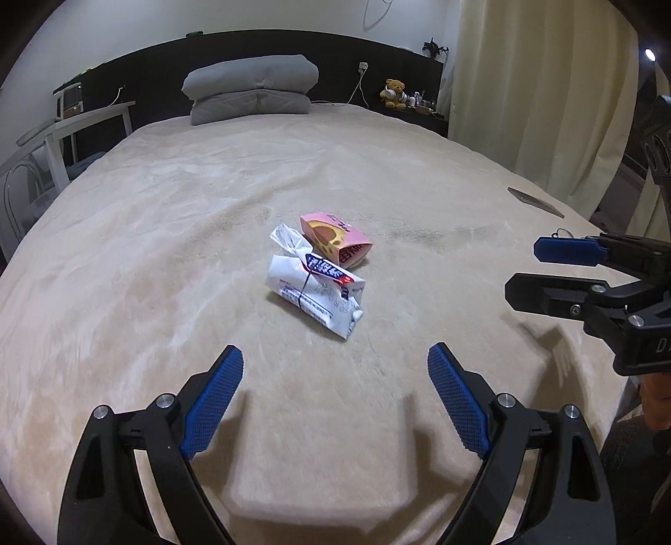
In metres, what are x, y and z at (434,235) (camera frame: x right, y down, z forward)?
(0.111, -0.050, 0.276)

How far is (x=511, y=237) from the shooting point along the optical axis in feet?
1.013

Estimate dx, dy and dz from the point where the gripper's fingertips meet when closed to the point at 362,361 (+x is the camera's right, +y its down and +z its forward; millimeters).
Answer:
(17, 16, 27)

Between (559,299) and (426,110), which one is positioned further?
(426,110)

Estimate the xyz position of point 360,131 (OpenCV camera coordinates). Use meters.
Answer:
(0.073, -0.475, 0.726)

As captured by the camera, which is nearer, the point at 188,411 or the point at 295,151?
the point at 188,411

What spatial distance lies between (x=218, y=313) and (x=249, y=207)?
0.141 meters

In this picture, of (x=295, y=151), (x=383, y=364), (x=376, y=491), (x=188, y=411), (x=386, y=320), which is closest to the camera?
(x=188, y=411)

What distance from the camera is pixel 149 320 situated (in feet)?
0.514

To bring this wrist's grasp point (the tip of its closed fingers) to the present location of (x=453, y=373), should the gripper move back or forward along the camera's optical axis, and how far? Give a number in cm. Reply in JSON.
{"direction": "back", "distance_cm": 4.3}

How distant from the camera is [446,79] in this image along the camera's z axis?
1.541 metres

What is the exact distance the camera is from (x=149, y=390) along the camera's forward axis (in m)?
0.117

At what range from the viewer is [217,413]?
81mm

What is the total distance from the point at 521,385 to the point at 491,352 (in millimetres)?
38

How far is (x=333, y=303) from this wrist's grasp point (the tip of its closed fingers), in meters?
0.044

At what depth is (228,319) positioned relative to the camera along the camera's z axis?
0.567ft

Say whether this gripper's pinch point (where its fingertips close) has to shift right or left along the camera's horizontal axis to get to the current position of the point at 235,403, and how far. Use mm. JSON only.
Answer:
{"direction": "left", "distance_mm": 57}

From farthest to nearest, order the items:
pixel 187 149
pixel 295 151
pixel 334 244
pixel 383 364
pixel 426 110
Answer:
1. pixel 426 110
2. pixel 187 149
3. pixel 295 151
4. pixel 334 244
5. pixel 383 364

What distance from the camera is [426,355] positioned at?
0.528ft

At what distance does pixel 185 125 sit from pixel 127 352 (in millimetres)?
1272

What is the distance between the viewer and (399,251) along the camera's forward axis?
0.817ft

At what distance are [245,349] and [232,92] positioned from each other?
1.297m

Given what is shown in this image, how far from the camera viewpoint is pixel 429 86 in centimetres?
164.8

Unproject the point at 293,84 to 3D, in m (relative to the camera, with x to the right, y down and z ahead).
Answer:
(-0.216, -0.979, 1.008)

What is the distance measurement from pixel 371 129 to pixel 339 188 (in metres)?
0.609

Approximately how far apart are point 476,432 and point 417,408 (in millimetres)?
75

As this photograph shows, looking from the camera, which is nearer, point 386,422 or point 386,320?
point 386,422
